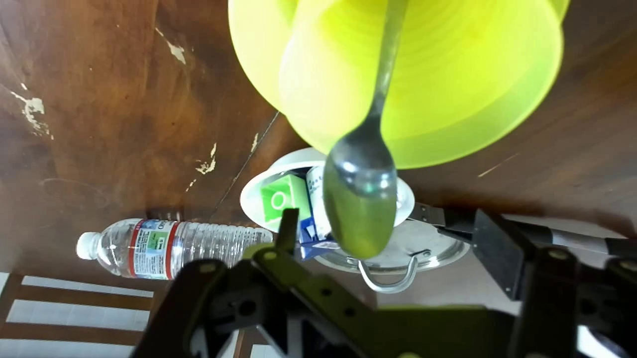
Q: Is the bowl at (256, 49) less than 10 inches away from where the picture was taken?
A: yes
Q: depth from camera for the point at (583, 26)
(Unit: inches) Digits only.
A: 7.4
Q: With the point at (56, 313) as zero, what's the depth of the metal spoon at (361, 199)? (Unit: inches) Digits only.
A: -32.8
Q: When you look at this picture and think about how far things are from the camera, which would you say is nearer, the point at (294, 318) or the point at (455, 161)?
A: point at (294, 318)
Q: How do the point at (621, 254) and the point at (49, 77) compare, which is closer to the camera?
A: point at (49, 77)
